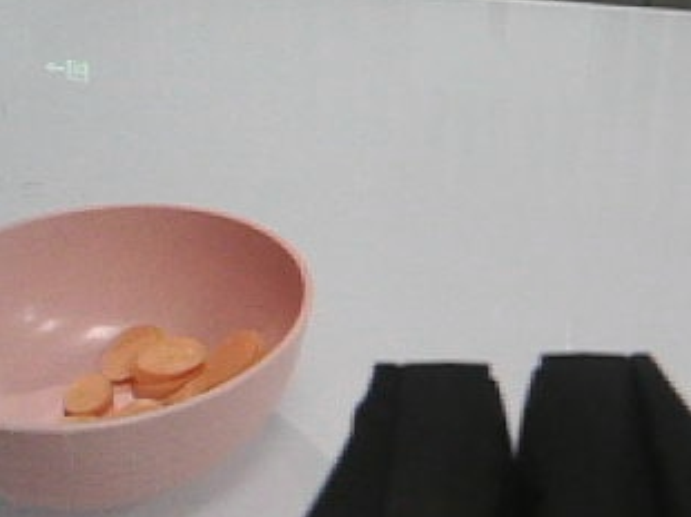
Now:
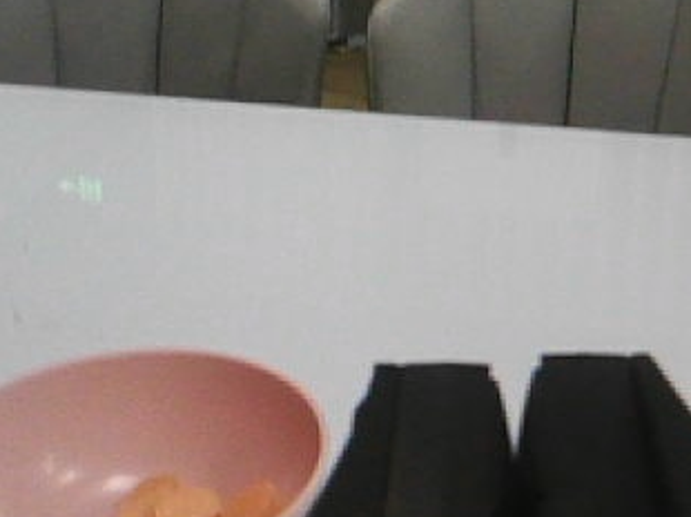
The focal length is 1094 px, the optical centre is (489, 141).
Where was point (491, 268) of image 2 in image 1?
[479, 136]
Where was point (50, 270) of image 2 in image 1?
[30, 135]
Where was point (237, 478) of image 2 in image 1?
[221, 329]
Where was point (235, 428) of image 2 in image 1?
[218, 281]
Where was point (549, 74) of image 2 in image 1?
out of view
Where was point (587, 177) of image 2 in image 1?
[577, 48]
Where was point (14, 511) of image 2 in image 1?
out of view
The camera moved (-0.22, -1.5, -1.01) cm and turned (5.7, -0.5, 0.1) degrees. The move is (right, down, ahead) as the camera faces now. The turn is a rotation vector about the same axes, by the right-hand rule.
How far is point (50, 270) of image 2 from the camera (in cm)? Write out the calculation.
In image 1: (30, 135)
Lens distortion: small
Without the rotation = (30, 135) rotated by (-5.7, 0.5, -0.1) degrees = (39, 245)
Parallax in y = 245 − 270 = -25 px
Pixels from centre = 245 − 141 = 104 px
Depth = (focal length × move down − pixels from centre × move ahead) ÷ parallax = (1094 × (-1.5) − 104 × (-1.01)) ÷ (-25) = (-1641 − (-105.04)) ÷ (-25) = -1535.96 ÷ (-25) = 61.4 cm
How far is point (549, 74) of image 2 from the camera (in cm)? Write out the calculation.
In image 1: out of view, so can't triangulate
Depth by eye ≈ 134.2 cm
